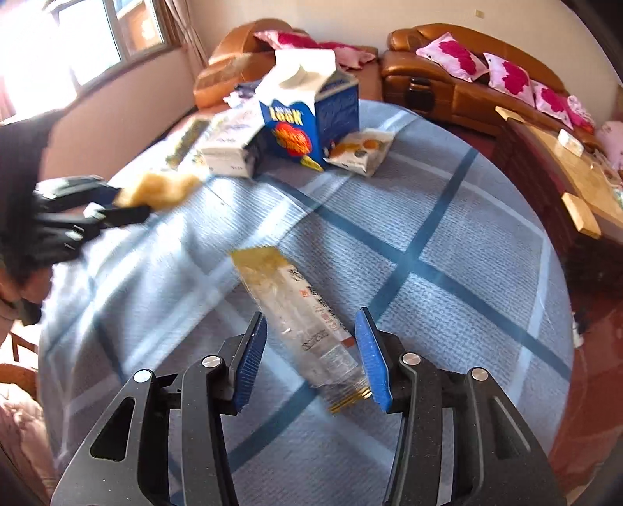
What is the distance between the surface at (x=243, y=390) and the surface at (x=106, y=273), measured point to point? 214 mm.
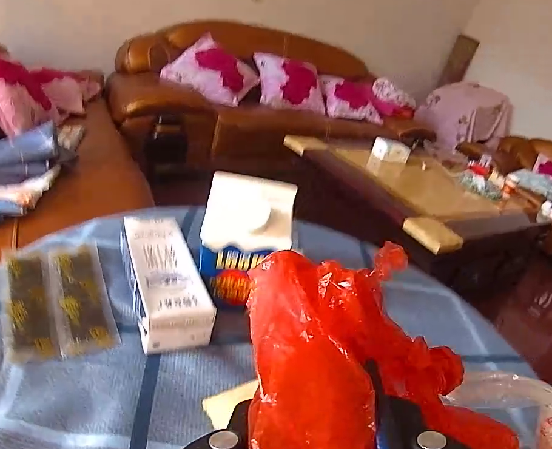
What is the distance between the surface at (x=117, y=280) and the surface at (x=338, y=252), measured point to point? 243 mm.
